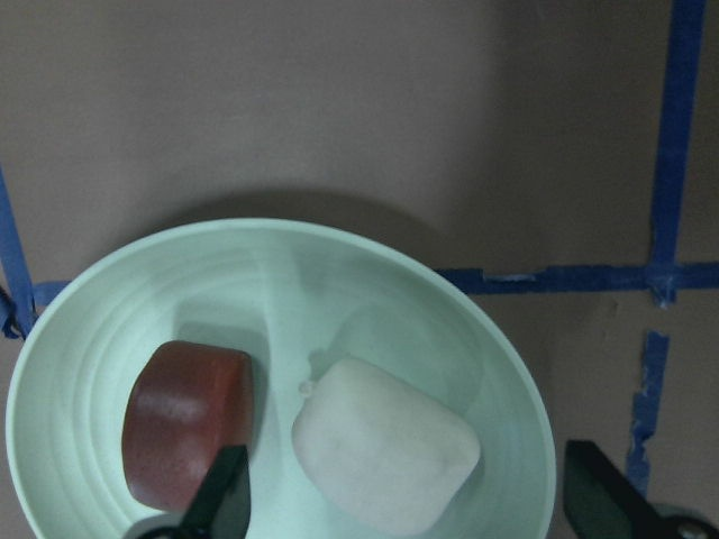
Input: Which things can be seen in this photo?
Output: Bowl, two bun-like objects, blue tape, gripper fingers
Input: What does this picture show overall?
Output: A pale green round bowl holding a white lump and a reddish-brown lump sits on a brown surface marked with blue tape, with dark gripper fingers at the bottom edge.
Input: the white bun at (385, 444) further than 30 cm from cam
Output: no
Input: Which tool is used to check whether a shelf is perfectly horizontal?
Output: A spirit level
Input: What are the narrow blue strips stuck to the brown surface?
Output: They look like strips of blue tape.
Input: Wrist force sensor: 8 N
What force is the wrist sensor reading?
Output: The wrist sensor reads 8 N.
